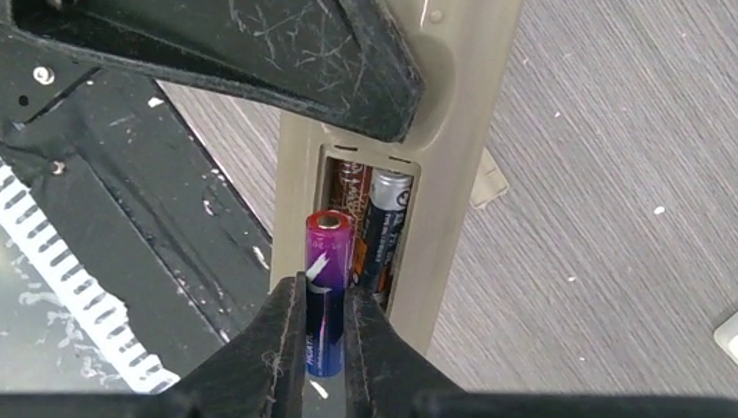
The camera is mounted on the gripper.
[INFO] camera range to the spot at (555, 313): 0.357 m.
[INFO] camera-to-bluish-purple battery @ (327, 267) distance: 0.135 m.
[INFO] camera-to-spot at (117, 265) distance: 0.350 m.
